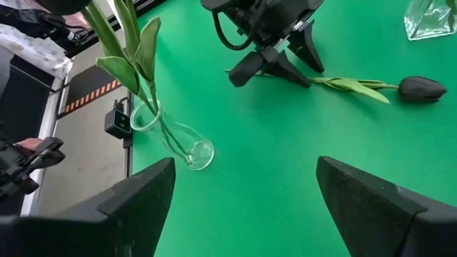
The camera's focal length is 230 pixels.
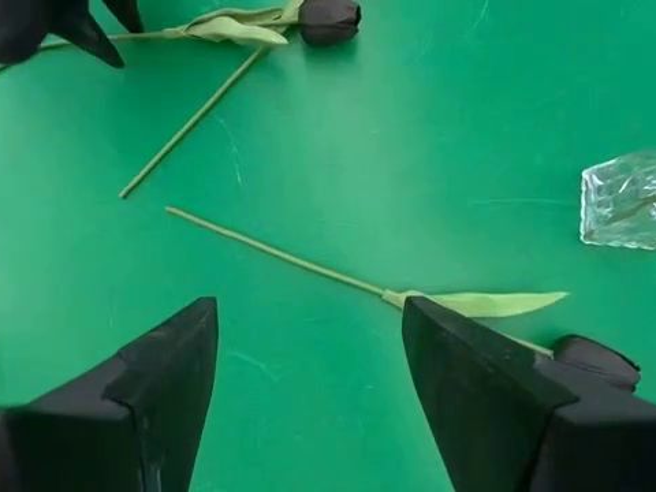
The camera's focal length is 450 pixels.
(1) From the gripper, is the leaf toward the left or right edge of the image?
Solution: Right.
